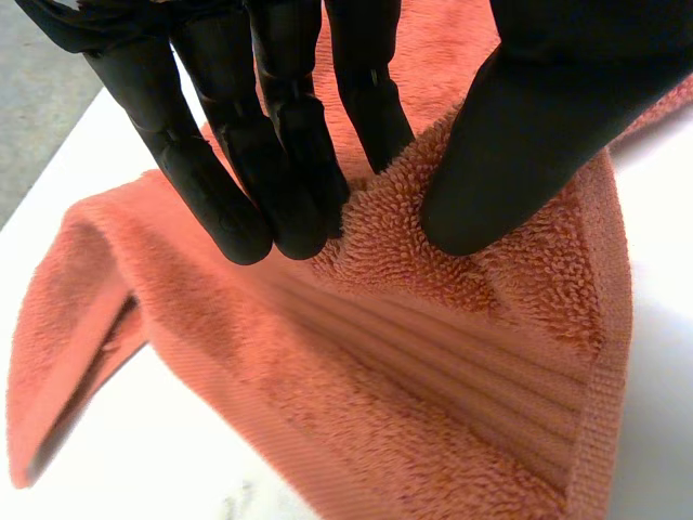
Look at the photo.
Okay, how far behind the surface at (x=630, y=465) does the surface at (x=34, y=25) sit? No need to be exact. Write numbers in words. -> Four hundred twelve millimetres
Okay, how far behind the surface at (x=655, y=251) does the surface at (x=168, y=478) sit? No need to be exact. Write numbers in words. -> Fifty-four millimetres
Okay, how far behind the surface at (x=654, y=137) does the surface at (x=2, y=311) sit? No need to be exact. Write numbers in words. -> Two hundred fifty-nine millimetres
What's the length of the vector from the surface at (x=655, y=223) to the surface at (x=34, y=25)? No need to be exact. Write numbers in words. -> Six hundred seventy-four millimetres
